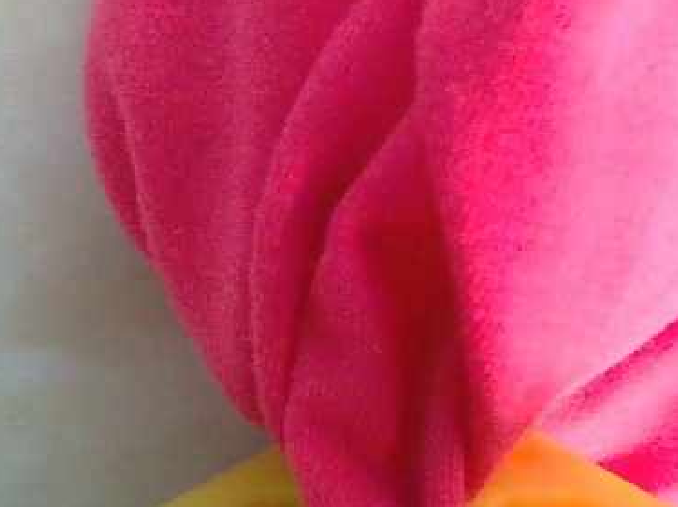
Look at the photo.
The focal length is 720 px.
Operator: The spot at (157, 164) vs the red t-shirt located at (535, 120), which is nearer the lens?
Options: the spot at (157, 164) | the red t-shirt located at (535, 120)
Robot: the red t-shirt located at (535, 120)
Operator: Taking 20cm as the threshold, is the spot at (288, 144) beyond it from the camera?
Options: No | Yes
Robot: No
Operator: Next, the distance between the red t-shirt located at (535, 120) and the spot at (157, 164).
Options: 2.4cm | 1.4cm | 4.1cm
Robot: 4.1cm
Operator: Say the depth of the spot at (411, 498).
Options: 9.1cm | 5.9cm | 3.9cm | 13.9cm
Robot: 5.9cm
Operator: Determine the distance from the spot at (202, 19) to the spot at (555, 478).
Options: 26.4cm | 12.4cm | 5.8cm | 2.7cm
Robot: 5.8cm
